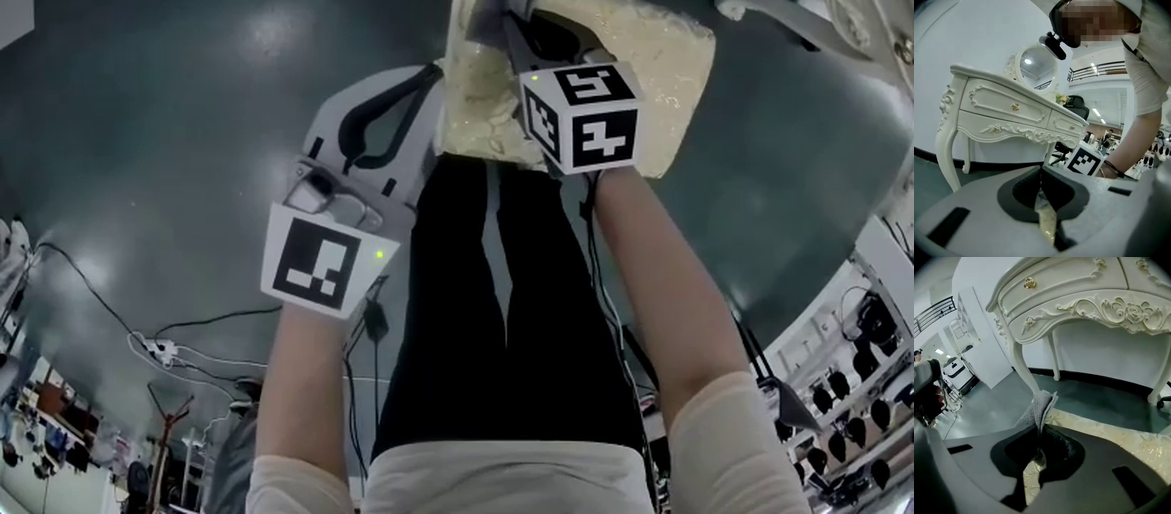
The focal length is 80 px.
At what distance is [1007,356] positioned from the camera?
126.0 centimetres

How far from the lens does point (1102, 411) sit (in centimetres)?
47.2

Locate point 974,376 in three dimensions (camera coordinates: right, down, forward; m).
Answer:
(-2.013, -0.270, 1.794)

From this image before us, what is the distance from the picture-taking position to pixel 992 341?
104.9 centimetres

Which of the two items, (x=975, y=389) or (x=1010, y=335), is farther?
(x=975, y=389)

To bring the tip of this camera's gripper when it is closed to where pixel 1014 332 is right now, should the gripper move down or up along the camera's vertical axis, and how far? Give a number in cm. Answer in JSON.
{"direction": "up", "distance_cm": 26.6}

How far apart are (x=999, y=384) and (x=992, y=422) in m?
0.714

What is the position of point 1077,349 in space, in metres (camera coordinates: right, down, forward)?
(0.283, -0.297, 0.554)

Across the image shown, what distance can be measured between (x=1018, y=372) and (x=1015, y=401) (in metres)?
0.551

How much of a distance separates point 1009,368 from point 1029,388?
0.755 meters

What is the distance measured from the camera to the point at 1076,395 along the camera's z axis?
2.132 ft

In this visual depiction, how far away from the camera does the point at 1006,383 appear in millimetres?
1217

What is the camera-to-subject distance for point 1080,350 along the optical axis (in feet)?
1.787

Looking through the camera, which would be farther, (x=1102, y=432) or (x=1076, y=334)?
(x=1076, y=334)

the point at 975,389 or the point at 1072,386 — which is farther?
the point at 975,389

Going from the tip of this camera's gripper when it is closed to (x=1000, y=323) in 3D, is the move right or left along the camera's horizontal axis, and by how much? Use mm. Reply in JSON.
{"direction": "left", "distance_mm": 184}

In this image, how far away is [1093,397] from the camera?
0.577m

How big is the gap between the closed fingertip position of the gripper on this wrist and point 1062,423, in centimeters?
4.0

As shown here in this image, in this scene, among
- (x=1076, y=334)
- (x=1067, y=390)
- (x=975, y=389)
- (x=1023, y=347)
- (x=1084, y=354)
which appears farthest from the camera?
(x=975, y=389)

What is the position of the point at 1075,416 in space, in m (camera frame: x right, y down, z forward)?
(0.055, 0.051, 0.113)

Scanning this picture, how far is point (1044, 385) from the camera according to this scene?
0.887m

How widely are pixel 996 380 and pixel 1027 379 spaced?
1089 millimetres

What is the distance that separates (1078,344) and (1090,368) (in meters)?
0.224

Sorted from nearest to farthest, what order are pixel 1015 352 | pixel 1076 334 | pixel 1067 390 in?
pixel 1015 352
pixel 1076 334
pixel 1067 390

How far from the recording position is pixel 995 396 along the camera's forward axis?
1.079 metres

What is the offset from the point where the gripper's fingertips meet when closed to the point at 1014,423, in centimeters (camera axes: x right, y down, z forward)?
(-27.4, 32.7, 57.5)

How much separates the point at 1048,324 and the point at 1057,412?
0.217 meters
